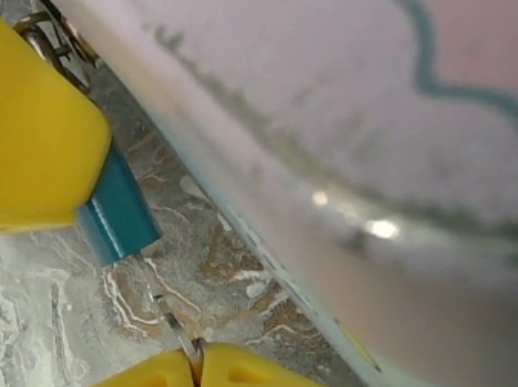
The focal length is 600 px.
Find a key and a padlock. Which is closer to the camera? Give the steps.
Key: at (175, 325), depth ≈ 14.1 cm
Padlock: at (118, 217), depth ≈ 8.7 cm
Depths: 8.7 < 14.1
Answer: padlock
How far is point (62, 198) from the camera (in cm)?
8.3
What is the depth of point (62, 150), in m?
0.08
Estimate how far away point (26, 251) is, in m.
0.17
